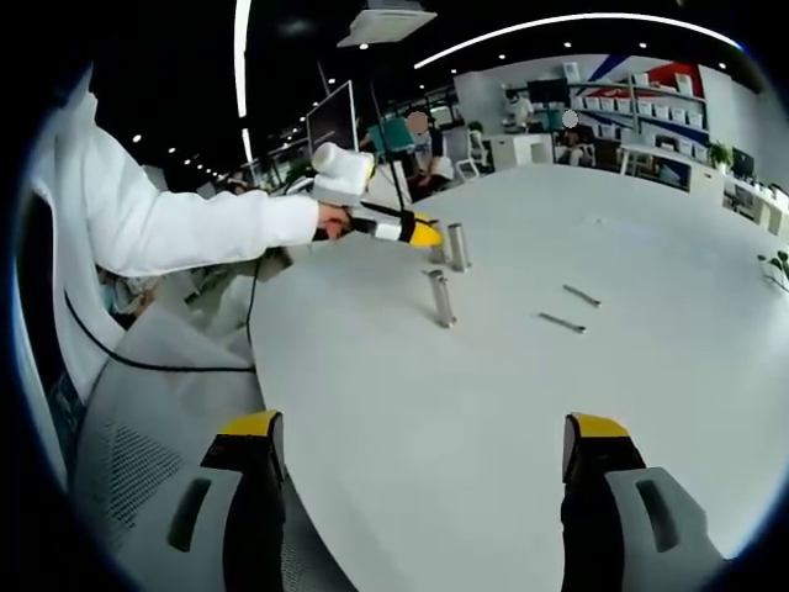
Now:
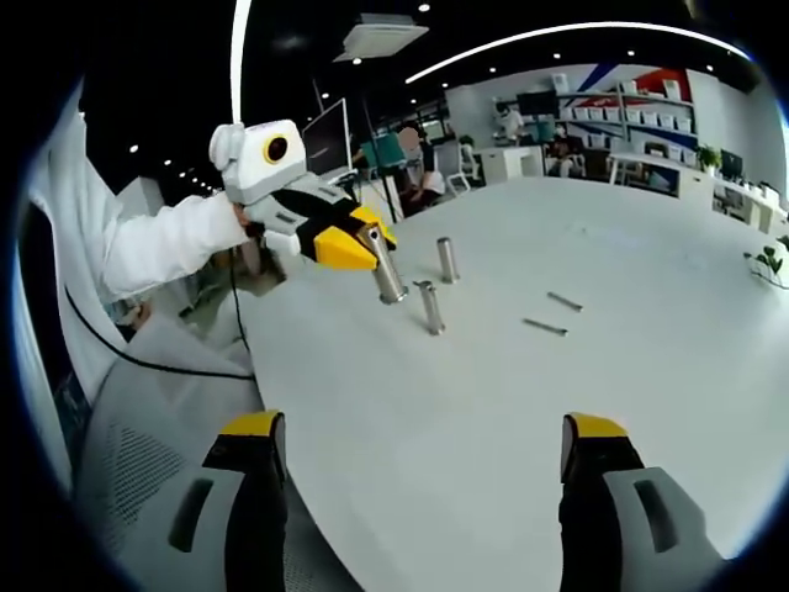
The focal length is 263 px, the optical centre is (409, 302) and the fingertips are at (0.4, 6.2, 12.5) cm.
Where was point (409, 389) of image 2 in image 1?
[417, 385]
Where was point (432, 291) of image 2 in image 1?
[442, 281]
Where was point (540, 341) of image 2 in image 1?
[554, 337]
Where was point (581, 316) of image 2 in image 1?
[598, 311]
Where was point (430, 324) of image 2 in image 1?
[440, 317]
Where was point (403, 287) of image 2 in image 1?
[412, 277]
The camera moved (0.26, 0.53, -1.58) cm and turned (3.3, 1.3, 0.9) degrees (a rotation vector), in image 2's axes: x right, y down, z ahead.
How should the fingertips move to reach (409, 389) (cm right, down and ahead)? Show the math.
In image 1: (417, 385)
Lens distortion: small
Without the rotation = (417, 385) rotated by (-3.3, -1.3, -0.9) degrees = (413, 402)
Shift in y = 402 − 389 = 13 px
Pixels from centre = 402 − 302 = 100 px
Depth = (focal length × move down − pixels from centre × move ahead) / shift = (263 × 0.53 − 100 × (-1.58)) / 13 = (139.39 − (-158)) / 13 = 297.39 / 13 = 22.9 cm
Right of the camera ≈ 0.0 cm
Down from the camera ≈ 7.8 cm
Offset = (right, down, depth) − fingertips = (0.0, 7.8, 22.9) − (0.4, 6.2, 12.5) = (-0.4, 1.6, 10.4) cm
Between the fingers? no
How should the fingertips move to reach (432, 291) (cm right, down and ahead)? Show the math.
In image 1: (442, 281)
Lens distortion: small
Without the rotation = (442, 281) rotated by (-3.3, -1.3, -0.9) degrees = (436, 296)
Shift in y = 296 − 291 = 5 px, too small to triangulate
Depth by eye ≈ 26.2 cm
Right of the camera = (x − centre x) × depth / focal length = (432 − 409) × 26.2 / 263 = 2.3 cm
Down from the camera = (y − centre y) × depth / focal length = (291 − 302) × 26.2 / 263 = -1.1 cm
Offset = (right, down, depth) − fingertips = (2.3, -1.1, 26.2) − (0.4, 6.2, 12.5) = (1.9, -7.3, 13.7) cm
Between the fingers? no
